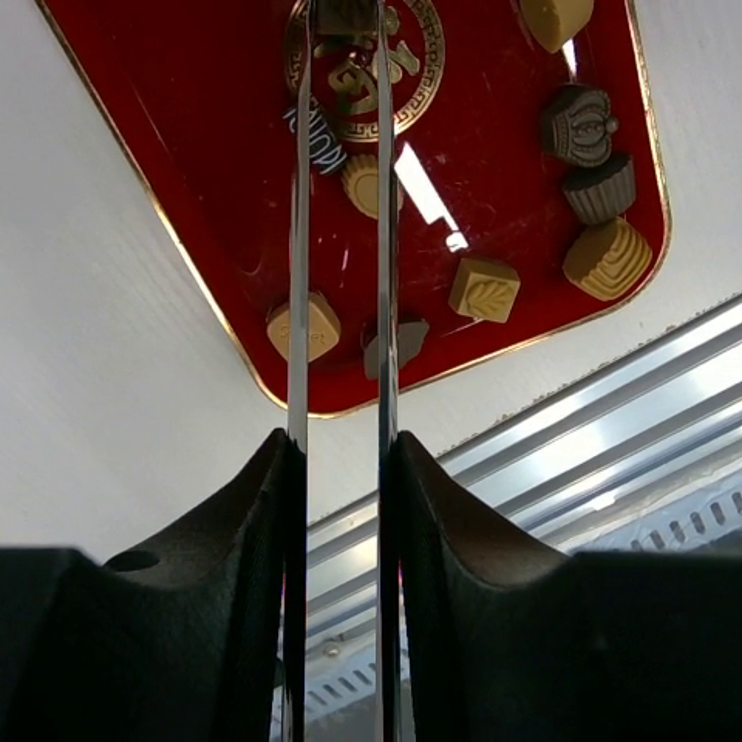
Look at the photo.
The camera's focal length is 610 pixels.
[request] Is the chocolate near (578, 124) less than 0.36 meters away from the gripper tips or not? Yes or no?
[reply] Yes.
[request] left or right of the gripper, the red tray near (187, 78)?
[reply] Left, no doubt.
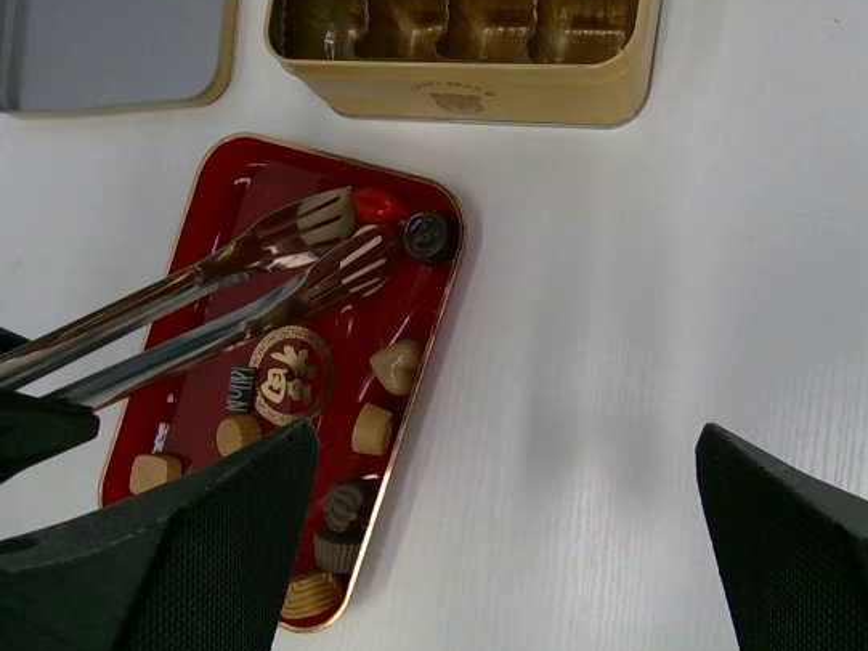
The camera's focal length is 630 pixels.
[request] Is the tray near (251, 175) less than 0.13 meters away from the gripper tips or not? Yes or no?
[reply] No.
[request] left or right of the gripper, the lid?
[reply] Left, no doubt.
